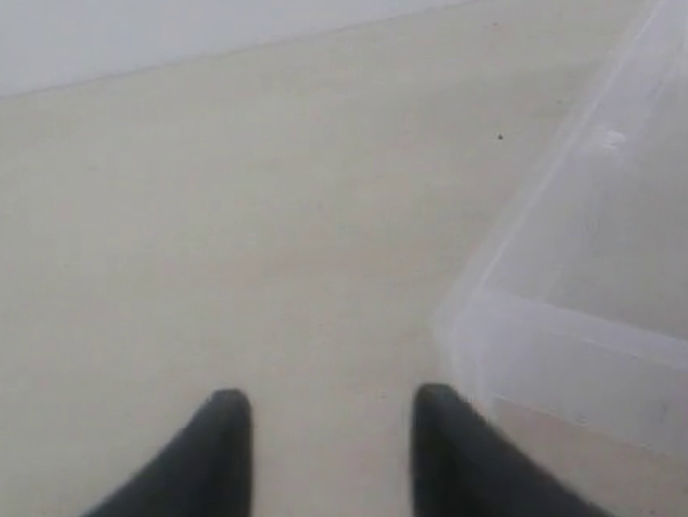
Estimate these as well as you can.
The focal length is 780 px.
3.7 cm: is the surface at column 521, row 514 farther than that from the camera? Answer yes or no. yes
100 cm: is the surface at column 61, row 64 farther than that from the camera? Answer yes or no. no
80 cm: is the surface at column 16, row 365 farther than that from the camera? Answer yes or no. no
